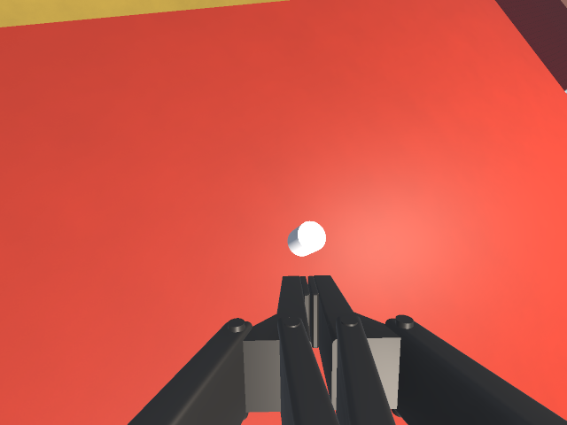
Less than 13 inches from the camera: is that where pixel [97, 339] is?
Yep.
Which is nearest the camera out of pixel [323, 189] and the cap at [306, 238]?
cap at [306, 238]
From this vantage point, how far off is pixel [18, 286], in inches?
6.2
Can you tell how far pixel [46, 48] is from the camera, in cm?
20.7
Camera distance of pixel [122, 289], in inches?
6.9
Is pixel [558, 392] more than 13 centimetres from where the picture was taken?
Yep.
